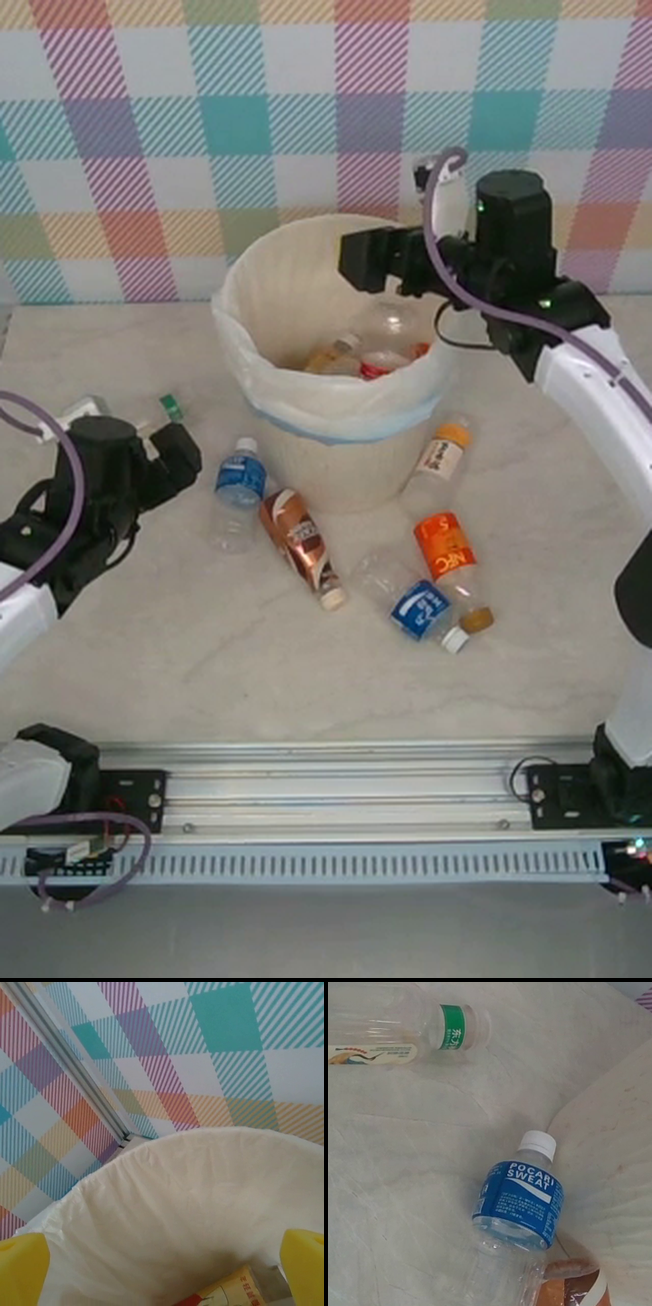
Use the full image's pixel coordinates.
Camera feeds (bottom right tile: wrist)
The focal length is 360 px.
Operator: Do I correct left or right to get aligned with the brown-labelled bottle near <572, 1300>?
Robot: Hmm, right.
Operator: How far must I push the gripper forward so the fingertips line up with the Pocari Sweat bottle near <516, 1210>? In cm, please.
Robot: 12.8 cm more.
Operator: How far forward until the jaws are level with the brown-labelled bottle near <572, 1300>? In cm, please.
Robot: 9.6 cm.
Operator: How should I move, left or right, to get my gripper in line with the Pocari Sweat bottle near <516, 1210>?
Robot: Pretty sure it's right.
